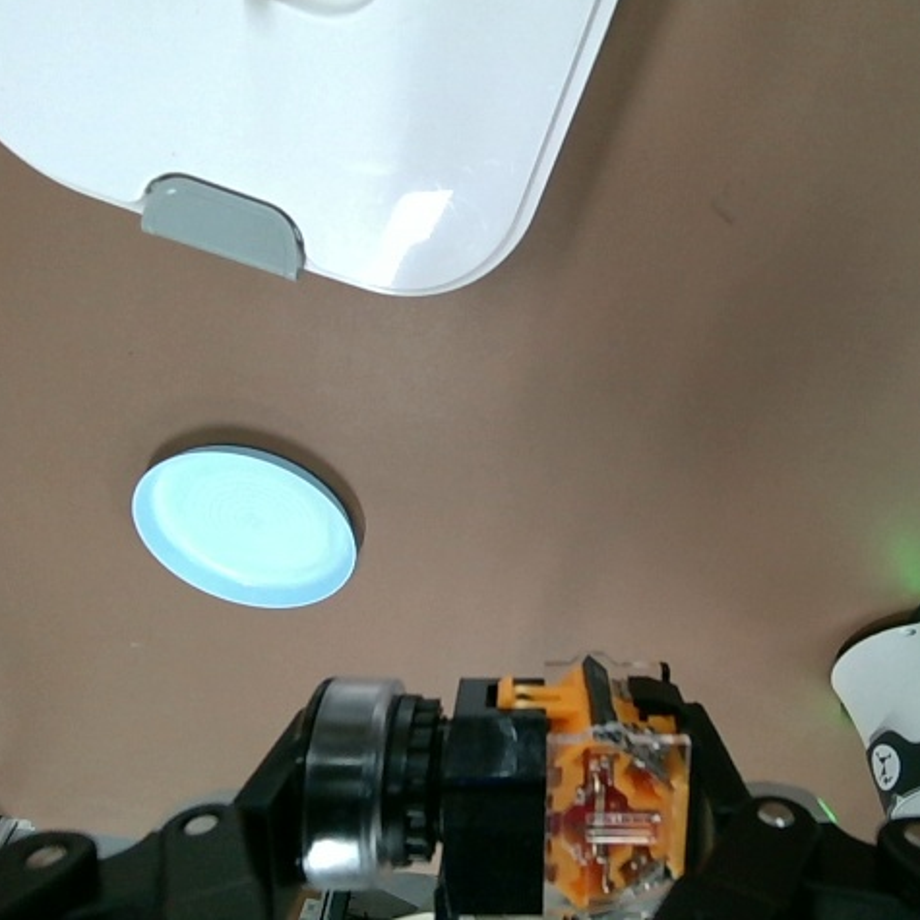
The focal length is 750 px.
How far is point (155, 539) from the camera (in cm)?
65.0
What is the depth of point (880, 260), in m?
0.47
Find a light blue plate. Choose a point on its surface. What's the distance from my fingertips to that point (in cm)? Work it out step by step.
Where the fingertips would meet: at (501, 731), depth ≈ 16.4 cm
Light blue plate: at (233, 518), depth ≈ 63.6 cm
Forward = object depth − fingertip depth = 63.6 − 16.4 = 47.2 cm
Right of the fingertips ≈ -25.9 cm
Down from the fingertips ≈ -0.9 cm
Straight-line distance = √(forward² + right² + down²) = √(47.2² + (-25.9)² + (-0.9)²) = 53.8 cm
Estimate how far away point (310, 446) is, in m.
0.59
